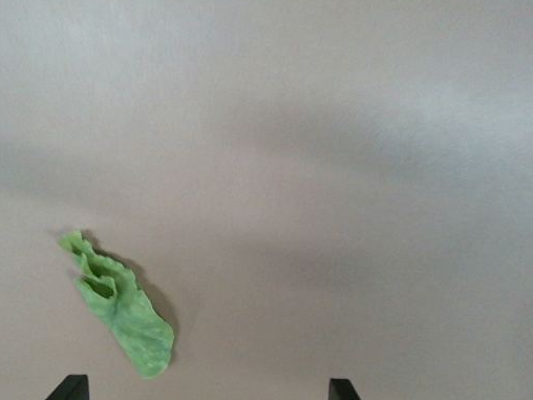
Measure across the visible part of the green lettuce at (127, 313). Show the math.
True size ~ 15.5 cm
Endpoints: (71, 232), (165, 368)
Size in the image = sqrt((165 - 71)**2 + (368 - 232)**2) = 165 px
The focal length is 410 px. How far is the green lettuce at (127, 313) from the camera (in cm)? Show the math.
Depth = focal length * true size / size in the image = 410 * 15.5 / 165 = 38.5 cm
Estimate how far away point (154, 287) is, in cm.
36.4
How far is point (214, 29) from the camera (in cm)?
28.9
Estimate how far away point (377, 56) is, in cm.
29.7
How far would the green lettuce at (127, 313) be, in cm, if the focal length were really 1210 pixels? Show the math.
Depth = focal length * true size / size in the image = 1210 * 15.5 / 165 = 113.7 cm
